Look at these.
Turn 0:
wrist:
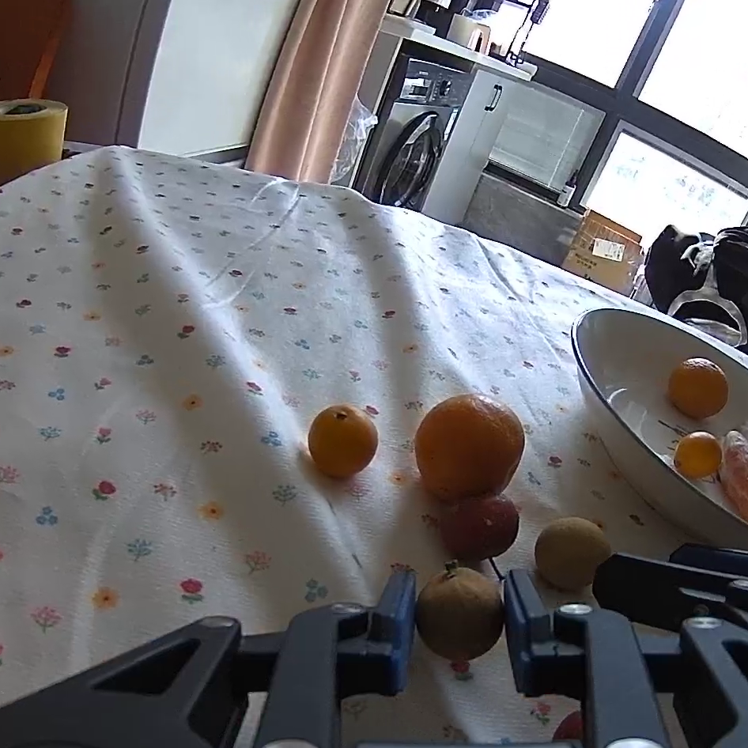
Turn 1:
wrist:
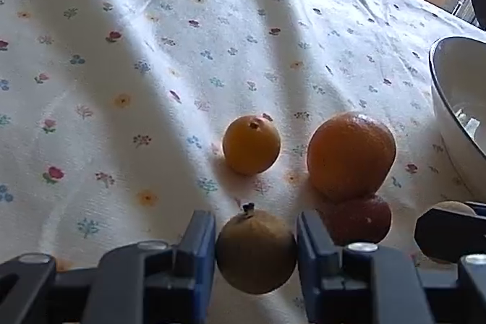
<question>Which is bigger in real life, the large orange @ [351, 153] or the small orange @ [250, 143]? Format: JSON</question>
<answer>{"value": "large orange"}</answer>
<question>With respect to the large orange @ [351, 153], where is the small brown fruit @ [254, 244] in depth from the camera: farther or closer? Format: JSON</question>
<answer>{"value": "closer"}</answer>
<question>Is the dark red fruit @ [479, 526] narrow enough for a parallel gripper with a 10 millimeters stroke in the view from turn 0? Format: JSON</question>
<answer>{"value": false}</answer>
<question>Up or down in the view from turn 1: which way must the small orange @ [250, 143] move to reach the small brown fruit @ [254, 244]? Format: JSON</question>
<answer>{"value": "down"}</answer>
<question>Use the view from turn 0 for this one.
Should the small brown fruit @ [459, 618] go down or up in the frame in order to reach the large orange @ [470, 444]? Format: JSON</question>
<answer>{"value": "up"}</answer>
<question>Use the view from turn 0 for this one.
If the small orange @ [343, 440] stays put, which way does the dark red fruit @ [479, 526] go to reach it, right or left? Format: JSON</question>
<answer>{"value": "left"}</answer>
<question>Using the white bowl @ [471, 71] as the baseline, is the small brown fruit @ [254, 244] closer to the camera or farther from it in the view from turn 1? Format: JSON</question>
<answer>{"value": "closer"}</answer>
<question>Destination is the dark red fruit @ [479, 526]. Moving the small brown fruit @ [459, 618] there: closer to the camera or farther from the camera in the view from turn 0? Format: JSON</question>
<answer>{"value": "farther"}</answer>
